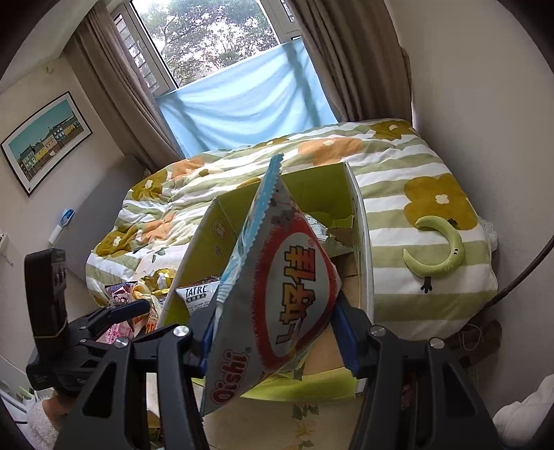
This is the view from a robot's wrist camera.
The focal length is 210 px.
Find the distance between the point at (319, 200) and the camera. Maybe 35.0 cm.
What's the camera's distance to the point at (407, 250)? About 47.1 cm from the camera.
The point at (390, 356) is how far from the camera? The depth is 6.2 cm.
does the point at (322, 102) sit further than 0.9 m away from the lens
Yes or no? Yes
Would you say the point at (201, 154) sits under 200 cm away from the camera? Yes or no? Yes
